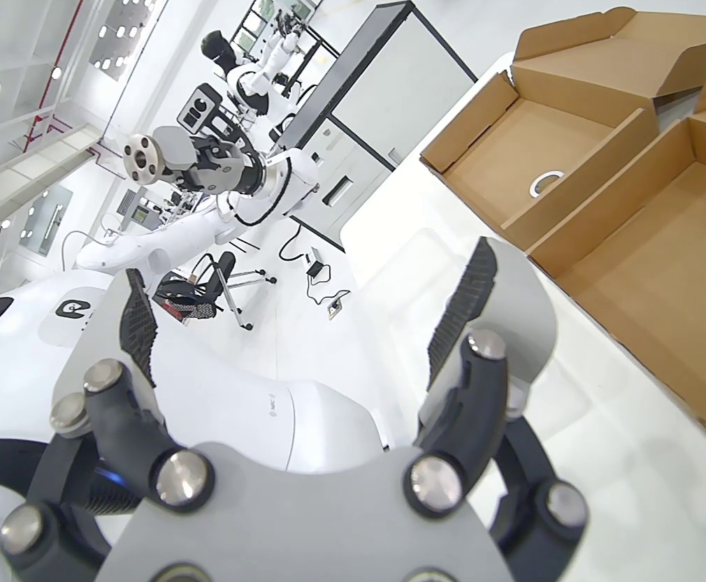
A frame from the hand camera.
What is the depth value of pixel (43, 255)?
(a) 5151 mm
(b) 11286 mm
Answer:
a
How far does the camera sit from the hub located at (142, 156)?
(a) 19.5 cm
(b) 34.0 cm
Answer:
b
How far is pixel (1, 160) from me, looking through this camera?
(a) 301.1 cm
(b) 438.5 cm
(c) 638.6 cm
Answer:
b
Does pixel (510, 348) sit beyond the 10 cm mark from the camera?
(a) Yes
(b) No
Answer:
b
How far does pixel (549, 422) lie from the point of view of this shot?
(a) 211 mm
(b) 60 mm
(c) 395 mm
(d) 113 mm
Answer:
c
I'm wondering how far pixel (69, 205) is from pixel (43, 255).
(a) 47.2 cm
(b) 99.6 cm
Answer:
b
